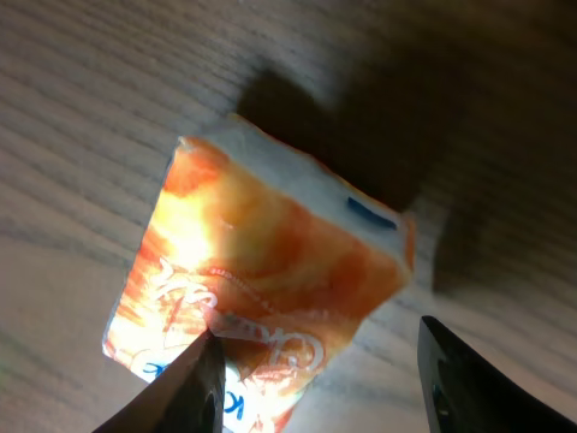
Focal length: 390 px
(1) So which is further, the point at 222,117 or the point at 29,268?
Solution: It would be the point at 29,268.
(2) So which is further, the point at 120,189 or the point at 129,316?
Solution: It would be the point at 120,189.
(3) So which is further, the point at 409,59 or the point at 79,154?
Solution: It would be the point at 79,154.
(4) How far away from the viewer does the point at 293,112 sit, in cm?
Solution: Maybe 9.4 cm.
